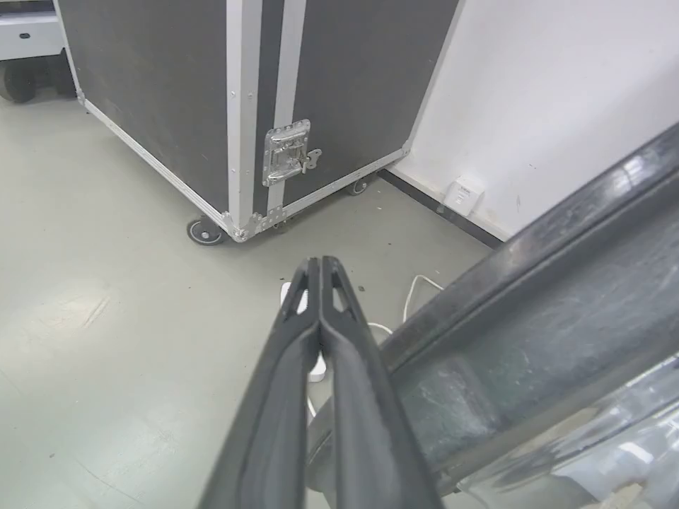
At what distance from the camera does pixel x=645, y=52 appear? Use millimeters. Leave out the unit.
712
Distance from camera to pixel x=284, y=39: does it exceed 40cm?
Yes
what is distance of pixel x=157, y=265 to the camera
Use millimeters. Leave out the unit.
851
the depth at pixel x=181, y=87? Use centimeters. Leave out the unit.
62.4
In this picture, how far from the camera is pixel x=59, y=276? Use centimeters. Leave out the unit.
76.4
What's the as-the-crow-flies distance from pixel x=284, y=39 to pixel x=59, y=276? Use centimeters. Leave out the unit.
72.6
